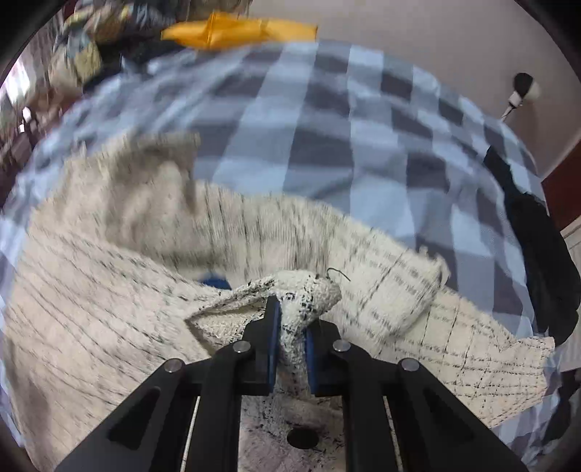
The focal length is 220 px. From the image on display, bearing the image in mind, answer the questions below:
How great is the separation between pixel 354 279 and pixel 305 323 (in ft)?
0.279

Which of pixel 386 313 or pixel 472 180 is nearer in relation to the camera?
pixel 386 313

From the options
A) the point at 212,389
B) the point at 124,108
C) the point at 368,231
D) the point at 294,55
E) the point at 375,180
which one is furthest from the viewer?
the point at 294,55

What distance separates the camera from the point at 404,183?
0.238 m

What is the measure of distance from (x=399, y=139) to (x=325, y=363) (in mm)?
319

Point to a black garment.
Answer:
(537, 254)

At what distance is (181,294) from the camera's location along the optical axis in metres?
0.162

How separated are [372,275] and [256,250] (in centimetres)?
9.6

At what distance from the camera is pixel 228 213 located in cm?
17.6

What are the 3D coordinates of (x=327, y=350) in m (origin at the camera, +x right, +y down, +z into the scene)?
(0.014, 0.039, 0.079)

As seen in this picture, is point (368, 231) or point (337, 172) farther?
point (337, 172)

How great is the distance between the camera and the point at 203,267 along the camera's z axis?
18.0 centimetres

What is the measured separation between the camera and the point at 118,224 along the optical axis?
151 mm

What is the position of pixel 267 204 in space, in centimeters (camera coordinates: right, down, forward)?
(-1.9, -3.6, 18.3)

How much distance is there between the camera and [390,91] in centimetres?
33.9

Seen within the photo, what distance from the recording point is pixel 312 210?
0.626 ft

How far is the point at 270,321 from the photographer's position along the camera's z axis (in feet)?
0.305

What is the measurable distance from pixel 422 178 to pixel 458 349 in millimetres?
209

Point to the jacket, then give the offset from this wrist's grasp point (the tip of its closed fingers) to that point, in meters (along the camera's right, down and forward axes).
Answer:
[301, 301], offset (0.004, -0.011, -0.027)
